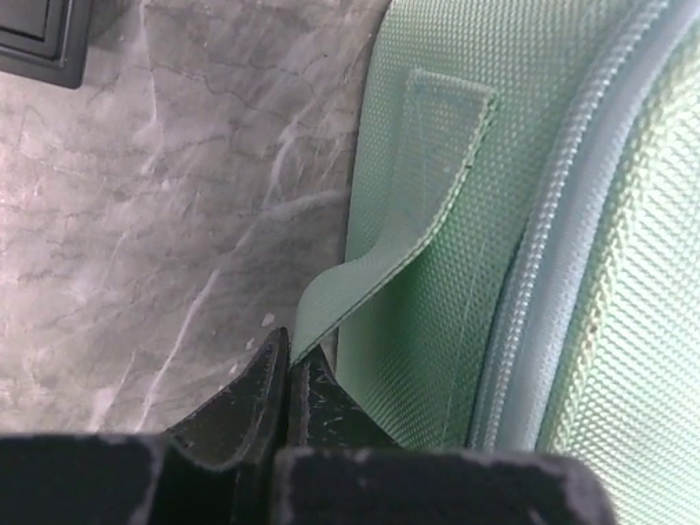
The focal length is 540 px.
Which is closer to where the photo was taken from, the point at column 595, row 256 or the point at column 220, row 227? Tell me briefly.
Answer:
Looks like the point at column 595, row 256.
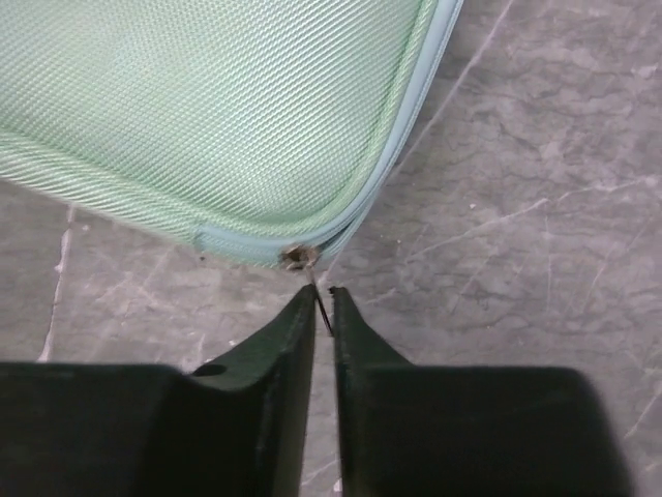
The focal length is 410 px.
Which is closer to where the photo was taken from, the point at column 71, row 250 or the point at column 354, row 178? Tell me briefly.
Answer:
Looks like the point at column 354, row 178.
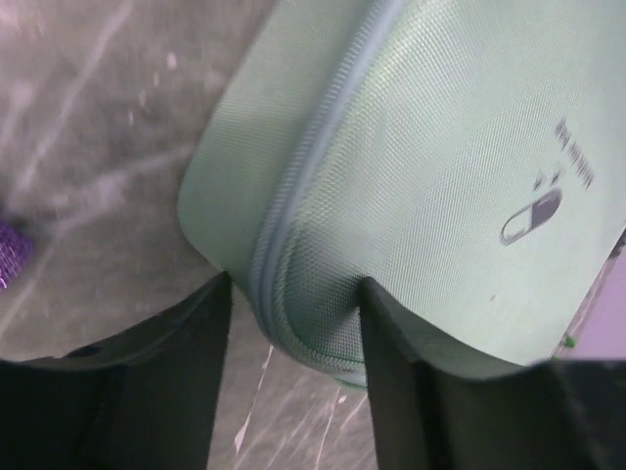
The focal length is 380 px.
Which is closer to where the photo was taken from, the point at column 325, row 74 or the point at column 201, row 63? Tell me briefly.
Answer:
Looks like the point at column 325, row 74.
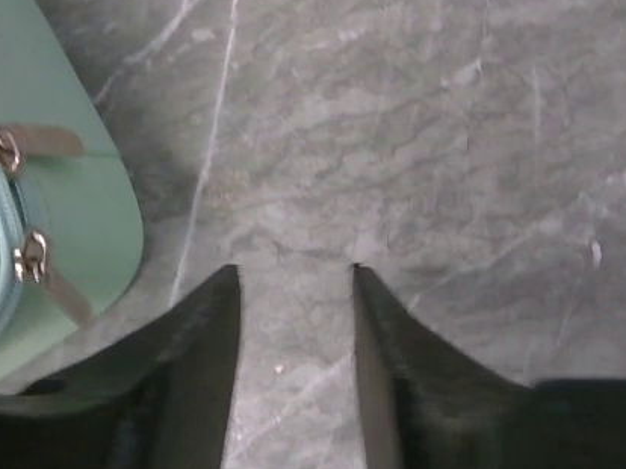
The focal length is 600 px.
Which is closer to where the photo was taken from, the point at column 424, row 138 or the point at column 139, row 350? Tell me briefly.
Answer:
Looks like the point at column 139, row 350.
